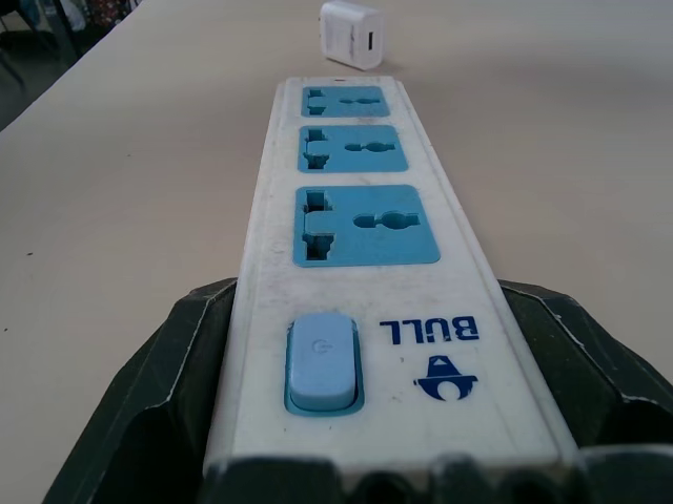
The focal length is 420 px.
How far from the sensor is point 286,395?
67mm

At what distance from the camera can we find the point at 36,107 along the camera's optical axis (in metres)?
0.257

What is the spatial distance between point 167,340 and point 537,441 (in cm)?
5.9

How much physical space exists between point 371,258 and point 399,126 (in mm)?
72

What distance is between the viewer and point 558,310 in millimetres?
73

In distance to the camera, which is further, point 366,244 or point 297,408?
point 366,244

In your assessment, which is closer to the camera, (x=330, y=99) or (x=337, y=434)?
(x=337, y=434)

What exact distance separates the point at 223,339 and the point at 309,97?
0.388 feet

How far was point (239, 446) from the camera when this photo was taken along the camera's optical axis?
2.40 inches

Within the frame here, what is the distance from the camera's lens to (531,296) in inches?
3.11

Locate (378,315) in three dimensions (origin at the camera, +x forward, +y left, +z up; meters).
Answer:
(0.078, -0.009, -0.012)

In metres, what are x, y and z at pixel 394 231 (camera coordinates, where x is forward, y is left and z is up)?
(0.098, -0.015, 0.005)

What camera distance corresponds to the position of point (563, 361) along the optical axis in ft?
0.221

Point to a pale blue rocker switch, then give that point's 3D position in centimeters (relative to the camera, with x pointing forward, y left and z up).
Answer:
(321, 361), at (6.8, 0.2, -1.8)

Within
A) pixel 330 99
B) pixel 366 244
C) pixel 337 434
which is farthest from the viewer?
pixel 330 99

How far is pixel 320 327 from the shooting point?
7.2 cm

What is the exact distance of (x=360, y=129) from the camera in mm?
141

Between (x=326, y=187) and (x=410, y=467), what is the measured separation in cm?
7.4
